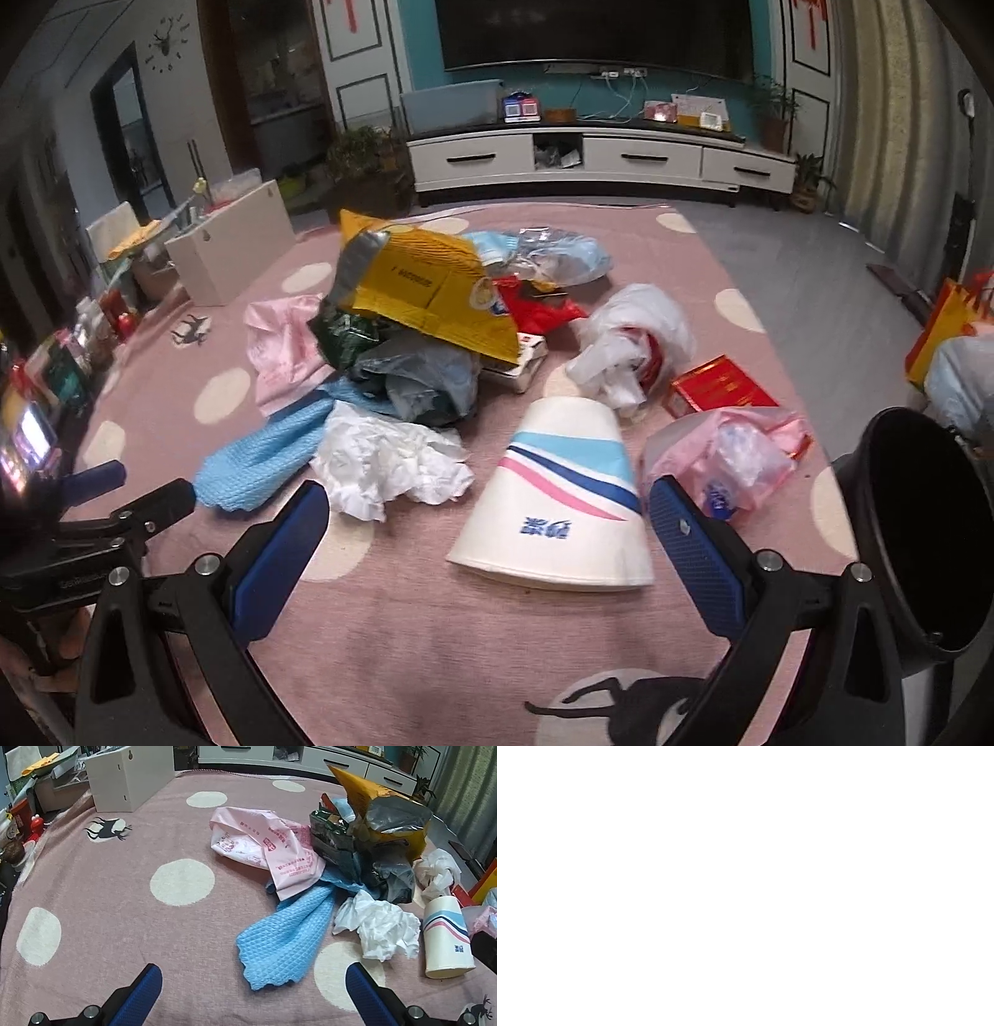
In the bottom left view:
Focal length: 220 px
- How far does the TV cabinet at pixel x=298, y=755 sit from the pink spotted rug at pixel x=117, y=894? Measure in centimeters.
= 186.4
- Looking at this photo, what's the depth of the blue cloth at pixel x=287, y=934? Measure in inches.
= 7.2
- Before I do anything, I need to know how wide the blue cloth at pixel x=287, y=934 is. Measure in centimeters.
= 5.2
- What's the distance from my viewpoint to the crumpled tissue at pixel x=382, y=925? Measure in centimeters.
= 16.4
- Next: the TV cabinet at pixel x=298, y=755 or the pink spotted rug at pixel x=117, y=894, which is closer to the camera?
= pink spotted rug
